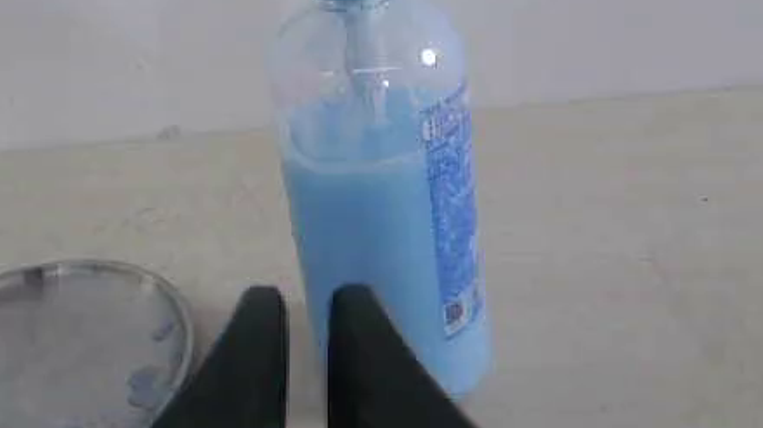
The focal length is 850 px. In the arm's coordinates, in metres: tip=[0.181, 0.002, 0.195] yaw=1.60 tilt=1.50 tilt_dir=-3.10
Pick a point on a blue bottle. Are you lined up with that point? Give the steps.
Blue bottle: pixel (380, 92)
Spot straight below the gripper: below the picture
Offset right in the picture ~ 0.018 m
Offset up in the picture ~ 0.221 m
Picture right, in the arm's axes = (cos(yaw), sin(yaw)) = (cos(1.60), sin(1.60)) = (-0.029, 1.000)
Picture up, in the arm's axes = (-sin(yaw), cos(yaw)) = (-1.000, -0.029)
Move = offset right * picture right + offset up * picture up = 0.018 * (-0.029, 1.000) + 0.221 * (-1.000, -0.029) = (-0.222, 0.012) m
New position = tip + move = (0.181, 0.002) + (-0.222, 0.012) = (-0.041, 0.014) m
Distance to move = sqrt((-0.222)**2 + 0.012**2) = 0.222 m
Lined up (within 0.02 m)? 0.222 >= 0.02, so no
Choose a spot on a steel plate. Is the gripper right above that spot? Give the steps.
Steel plate: pixel (26, 380)
Spot straight below the gripper: below the picture
Offset right in the picture ~ -0.201 m
Offset up in the picture ~ 0.281 m
Picture right, in the arm's axes = (cos(yaw), sin(yaw)) = (cos(1.60), sin(1.60)) = (-0.029, 1.000)
Picture up, in the arm's axes = (-sin(yaw), cos(yaw)) = (-1.000, -0.029)
Move = offset right * picture right + offset up * picture up = -0.201 * (-0.029, 1.000) + 0.281 * (-1.000, -0.029) = (-0.275, -0.209) m
New position = tip + move = (0.181, 0.002) + (-0.275, -0.209) = (-0.094, -0.207) m
Distance to move = sqrt((-0.275)**2 + (-0.209)**2) = 0.345 m
Lined up (within 0.02 m)? 0.345 >= 0.02, so no
